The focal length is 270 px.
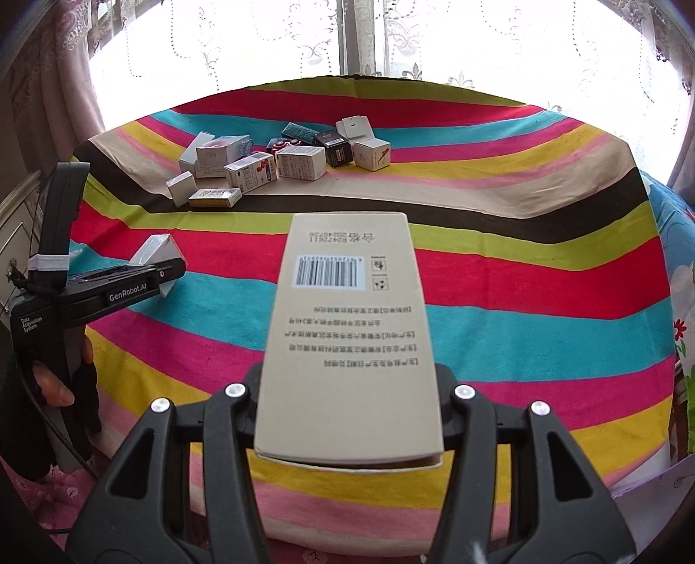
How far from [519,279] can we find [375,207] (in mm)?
181

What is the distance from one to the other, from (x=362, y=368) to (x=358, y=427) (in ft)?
0.055

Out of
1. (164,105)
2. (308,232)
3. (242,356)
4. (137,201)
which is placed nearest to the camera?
(308,232)

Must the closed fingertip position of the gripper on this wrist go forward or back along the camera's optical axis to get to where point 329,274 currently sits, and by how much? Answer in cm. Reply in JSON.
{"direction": "back", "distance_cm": 4.0}

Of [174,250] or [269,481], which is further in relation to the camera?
[174,250]

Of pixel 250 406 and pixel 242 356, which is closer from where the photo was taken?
pixel 250 406

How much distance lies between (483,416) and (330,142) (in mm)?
409

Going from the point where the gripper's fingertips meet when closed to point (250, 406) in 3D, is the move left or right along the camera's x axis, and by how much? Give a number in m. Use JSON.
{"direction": "left", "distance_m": 0.032}

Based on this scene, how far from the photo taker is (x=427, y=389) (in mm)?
66

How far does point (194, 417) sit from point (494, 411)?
91mm

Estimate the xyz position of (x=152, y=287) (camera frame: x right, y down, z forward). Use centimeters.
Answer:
(-13.5, 1.1, 14.5)

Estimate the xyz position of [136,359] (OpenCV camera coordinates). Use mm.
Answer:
(-186, 77, 166)

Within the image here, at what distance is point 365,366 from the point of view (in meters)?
0.071

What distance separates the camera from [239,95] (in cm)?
44.7

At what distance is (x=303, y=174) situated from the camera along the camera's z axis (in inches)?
14.49

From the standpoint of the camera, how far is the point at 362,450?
0.056 m

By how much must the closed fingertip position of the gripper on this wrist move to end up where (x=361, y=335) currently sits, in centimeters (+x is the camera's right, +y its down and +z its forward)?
(0.2, -1.8, -5.3)

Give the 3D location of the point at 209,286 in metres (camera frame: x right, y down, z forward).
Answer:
(-0.133, 0.015, 0.225)

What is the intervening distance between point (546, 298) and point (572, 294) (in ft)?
0.133

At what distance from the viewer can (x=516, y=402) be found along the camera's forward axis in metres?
0.141

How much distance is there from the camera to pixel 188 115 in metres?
0.456

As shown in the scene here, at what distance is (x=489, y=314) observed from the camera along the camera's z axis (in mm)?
195

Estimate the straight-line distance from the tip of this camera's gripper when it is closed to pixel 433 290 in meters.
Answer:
0.112

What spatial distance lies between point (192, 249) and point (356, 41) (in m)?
0.507

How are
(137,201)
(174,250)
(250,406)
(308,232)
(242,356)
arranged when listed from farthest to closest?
(137,201), (174,250), (242,356), (308,232), (250,406)

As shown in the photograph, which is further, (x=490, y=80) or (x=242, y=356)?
(x=490, y=80)

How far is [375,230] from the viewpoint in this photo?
103mm
